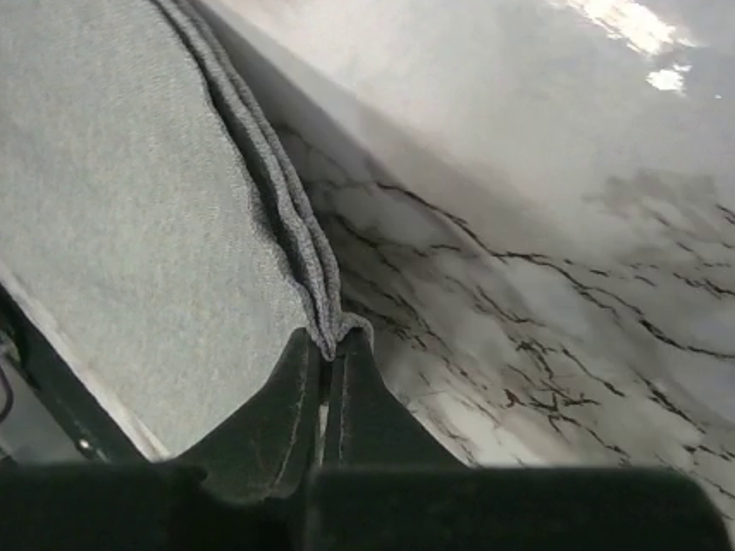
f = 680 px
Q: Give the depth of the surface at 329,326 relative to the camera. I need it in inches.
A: 5.8 in
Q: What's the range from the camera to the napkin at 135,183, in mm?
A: 253 mm
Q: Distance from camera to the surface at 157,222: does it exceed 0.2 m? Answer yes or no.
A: yes
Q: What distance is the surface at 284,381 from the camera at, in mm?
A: 112 mm
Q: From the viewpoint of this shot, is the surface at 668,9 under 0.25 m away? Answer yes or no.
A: yes
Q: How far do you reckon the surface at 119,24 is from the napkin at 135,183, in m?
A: 0.065 m
